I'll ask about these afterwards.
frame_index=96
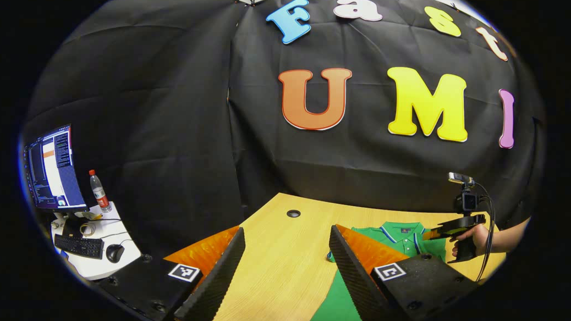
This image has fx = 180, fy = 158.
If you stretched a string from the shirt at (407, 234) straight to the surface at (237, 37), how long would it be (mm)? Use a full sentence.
Going straight from the shirt at (407, 234) to the surface at (237, 37) covers 1210 millimetres.
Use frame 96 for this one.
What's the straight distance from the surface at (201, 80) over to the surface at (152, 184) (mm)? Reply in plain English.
Straight-line distance, the surface at (201, 80) to the surface at (152, 184): 519 millimetres.
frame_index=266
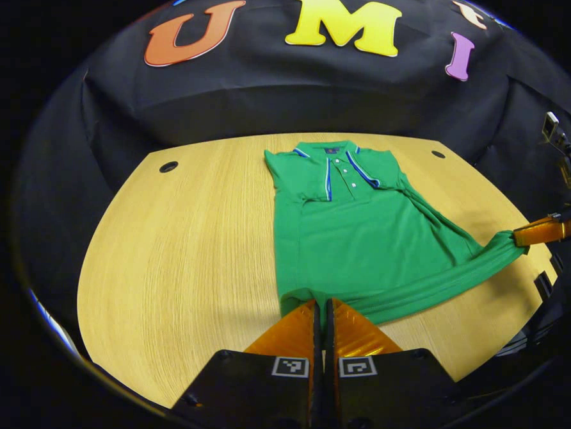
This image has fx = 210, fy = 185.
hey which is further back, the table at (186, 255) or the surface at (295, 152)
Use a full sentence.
Seen from the camera, of the table at (186, 255) and the surface at (295, 152) the further one is the surface at (295, 152).
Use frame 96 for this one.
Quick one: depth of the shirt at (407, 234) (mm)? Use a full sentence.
Looking through the camera, the shirt at (407, 234) is about 416 millimetres away.
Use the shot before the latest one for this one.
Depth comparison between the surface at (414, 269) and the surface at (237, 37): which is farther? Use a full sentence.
Comparing the surface at (414, 269) with the surface at (237, 37), the object at greater depth is the surface at (237, 37).
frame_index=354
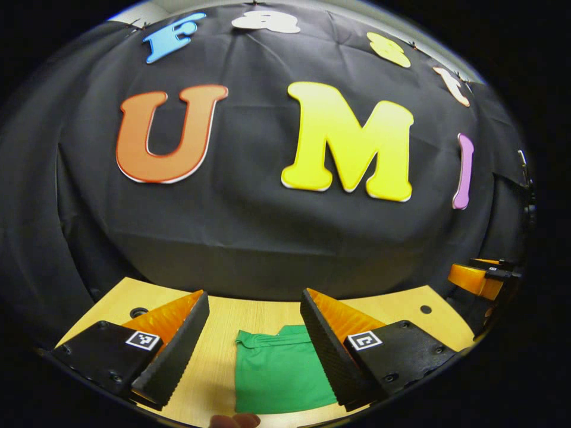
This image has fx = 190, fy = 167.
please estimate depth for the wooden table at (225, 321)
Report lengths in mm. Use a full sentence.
Along the camera's viewing axis, the wooden table at (225, 321) is 352 millimetres out.
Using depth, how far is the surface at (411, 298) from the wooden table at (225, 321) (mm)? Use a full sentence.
The distance of the surface at (411, 298) from the wooden table at (225, 321) is about 586 millimetres.
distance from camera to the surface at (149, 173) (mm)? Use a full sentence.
The z-distance from the camera to the surface at (149, 173) is 350 millimetres.
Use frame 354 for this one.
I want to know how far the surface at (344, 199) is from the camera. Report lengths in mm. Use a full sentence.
From the lens, the surface at (344, 199) is about 410 millimetres away.
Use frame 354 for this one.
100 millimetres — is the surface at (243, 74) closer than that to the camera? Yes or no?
no
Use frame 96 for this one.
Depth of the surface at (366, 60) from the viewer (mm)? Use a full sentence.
In camera coordinates, the surface at (366, 60) has a depth of 526 millimetres.
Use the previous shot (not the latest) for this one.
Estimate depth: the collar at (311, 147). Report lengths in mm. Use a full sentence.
The range from the camera to the collar at (311, 147) is 489 millimetres.
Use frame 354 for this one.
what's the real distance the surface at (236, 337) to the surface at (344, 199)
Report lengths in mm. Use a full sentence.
The real-world distance between the surface at (236, 337) and the surface at (344, 199) is approximately 413 millimetres.
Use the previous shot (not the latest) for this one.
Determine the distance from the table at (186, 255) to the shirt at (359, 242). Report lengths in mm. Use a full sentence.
The shirt at (359, 242) lies at a distance from the table at (186, 255) of about 238 millimetres.
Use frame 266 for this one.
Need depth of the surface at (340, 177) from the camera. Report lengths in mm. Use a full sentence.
From where the picture was taken, the surface at (340, 177) is about 384 millimetres away.
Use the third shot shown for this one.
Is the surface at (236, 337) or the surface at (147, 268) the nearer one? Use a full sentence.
Looking at the surface at (236, 337) and the surface at (147, 268), the camera sits closer to the surface at (236, 337).
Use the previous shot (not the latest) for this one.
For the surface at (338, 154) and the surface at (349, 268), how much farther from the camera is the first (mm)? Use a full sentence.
The surface at (338, 154) sits deeper in the scene than the surface at (349, 268), by 228 millimetres.
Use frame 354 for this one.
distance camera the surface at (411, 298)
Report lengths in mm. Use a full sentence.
From the lens, the surface at (411, 298) is about 480 millimetres away.
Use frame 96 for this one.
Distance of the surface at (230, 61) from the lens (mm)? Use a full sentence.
The z-distance from the camera to the surface at (230, 61) is 710 millimetres.
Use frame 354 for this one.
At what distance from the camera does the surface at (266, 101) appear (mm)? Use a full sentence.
The range from the camera to the surface at (266, 101) is 356 millimetres.
